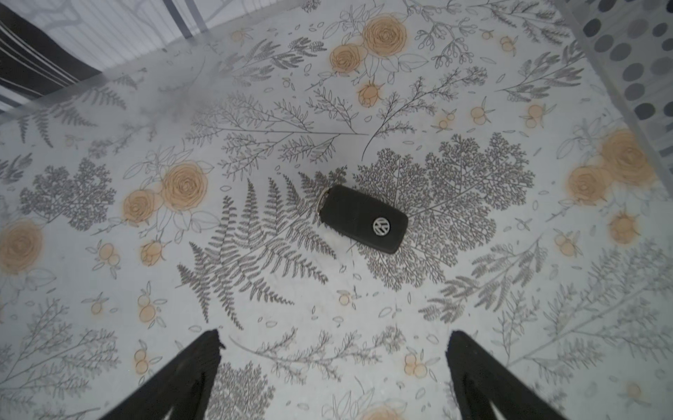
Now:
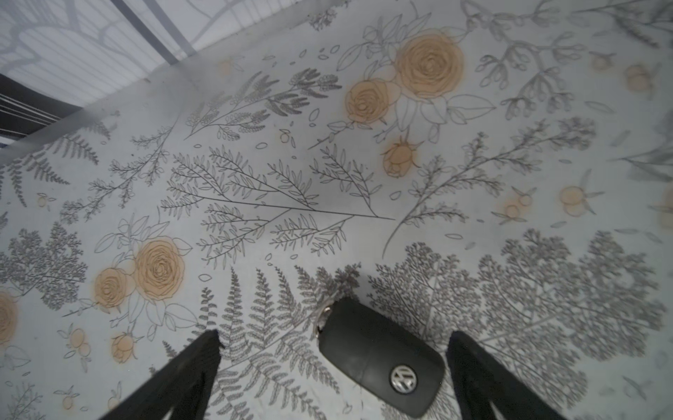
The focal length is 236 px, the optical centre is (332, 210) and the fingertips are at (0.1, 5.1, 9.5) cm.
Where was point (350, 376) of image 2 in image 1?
[344, 232]
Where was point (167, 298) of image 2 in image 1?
[193, 207]
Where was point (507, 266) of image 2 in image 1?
[442, 158]
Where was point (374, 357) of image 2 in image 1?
[360, 214]
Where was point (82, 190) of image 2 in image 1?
[111, 130]
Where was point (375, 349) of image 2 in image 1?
[360, 208]
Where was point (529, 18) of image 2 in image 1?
[444, 8]
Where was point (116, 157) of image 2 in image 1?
[143, 103]
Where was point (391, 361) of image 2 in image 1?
[372, 215]
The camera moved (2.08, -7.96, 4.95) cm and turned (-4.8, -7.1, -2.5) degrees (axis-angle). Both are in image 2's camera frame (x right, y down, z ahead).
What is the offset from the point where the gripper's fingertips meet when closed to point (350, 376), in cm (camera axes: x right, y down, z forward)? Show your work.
Match in image 1: (344, 232)
Lens distortion: small
Corrected for the turn = (344, 232) rotated by (4.8, 7.1, 2.5) degrees = (373, 213)
Parallax in y = 213 - 376 = -163 px
Pixels from centre = 213 - 210 = 3 px
Depth = (focal length * move down - pixels from centre * move ahead) / parallax = (236 * (-7.96) - 3 * 4.95) / (-163) = (-1878.56 - 14.85) / (-163) = -1893.41 / (-163) = 11.6 cm
Right of the camera ≈ 0.9 cm
Down from the camera ≈ 7.6 cm
From the fingertips = (right, down, depth) - fingertips = (0.9, 7.6, 11.6) - (0.1, 5.1, 9.5) = (0.8, 2.5, 2.1) cm
Would the fingertips close on that exact spot? no
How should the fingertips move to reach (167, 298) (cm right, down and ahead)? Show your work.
Match in image 1: (193, 207)
Lens distortion: small
Corrected for the turn = (193, 207) rotated by (4.8, 7.1, 2.5) degrees = (230, 183)
Parallax in y = 183 - 298 = -115 px
Pixels from centre = 183 - 210 = -27 px
Depth = (focal length * move down - pixels from centre * move ahead) / parallax = (236 * (-7.96) - (-27) * 4.95) / (-115) = (-1878.56 - (-133.65)) / (-115) = -1744.91 / (-115) = 15.2 cm
Right of the camera ≈ -10.7 cm
Down from the camera ≈ 5.3 cm
From the fingertips = (right, down, depth) - fingertips = (-10.7, 5.3, 15.2) - (0.1, 5.1, 9.5) = (-10.8, 0.2, 5.7) cm
Would the fingertips close on that exact spot? no
